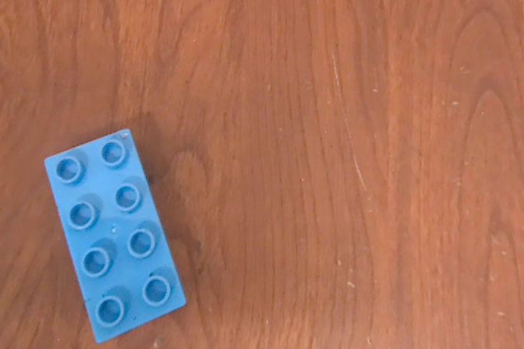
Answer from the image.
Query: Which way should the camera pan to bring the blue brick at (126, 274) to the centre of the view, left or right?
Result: left
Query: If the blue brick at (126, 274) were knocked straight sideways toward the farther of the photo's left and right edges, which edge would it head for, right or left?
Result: right
